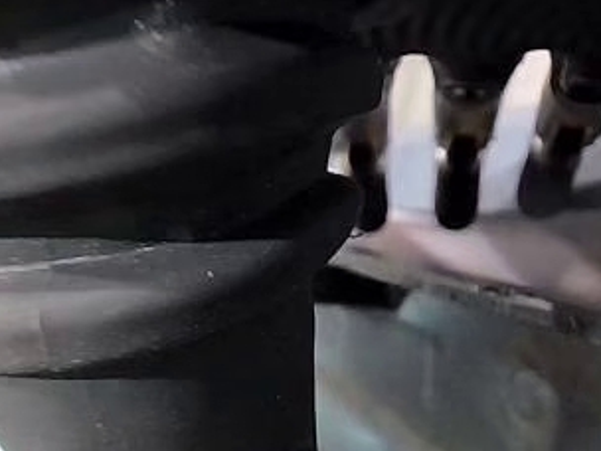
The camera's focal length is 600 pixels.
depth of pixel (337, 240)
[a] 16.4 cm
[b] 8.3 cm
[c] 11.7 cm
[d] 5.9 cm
b
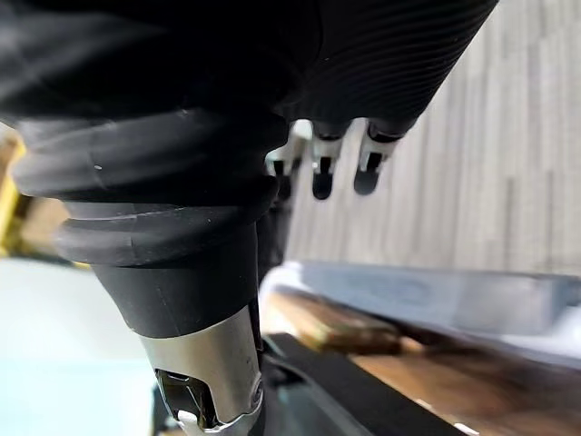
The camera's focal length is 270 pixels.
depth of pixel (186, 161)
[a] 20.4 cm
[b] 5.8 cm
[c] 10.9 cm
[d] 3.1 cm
b
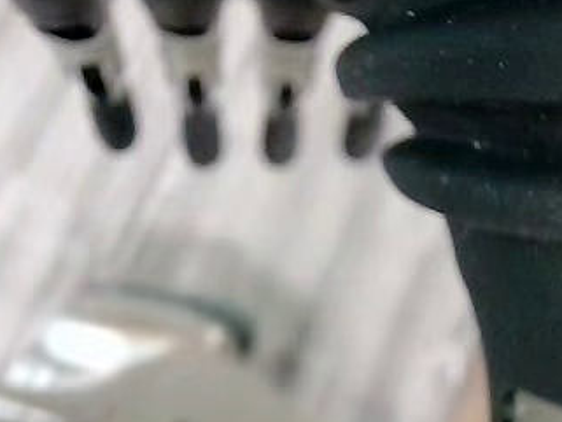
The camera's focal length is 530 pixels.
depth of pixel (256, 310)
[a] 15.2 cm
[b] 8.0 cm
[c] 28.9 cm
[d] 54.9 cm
d
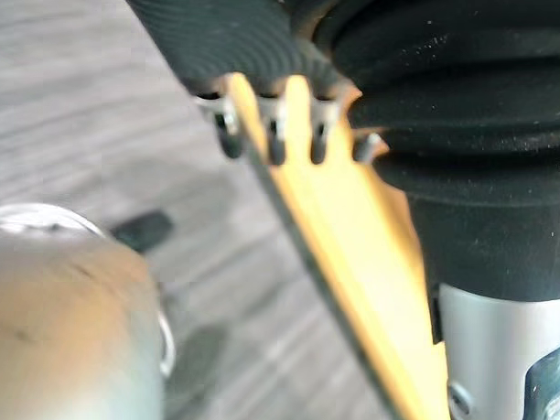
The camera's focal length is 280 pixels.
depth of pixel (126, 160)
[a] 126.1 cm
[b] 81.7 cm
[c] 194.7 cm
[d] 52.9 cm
d
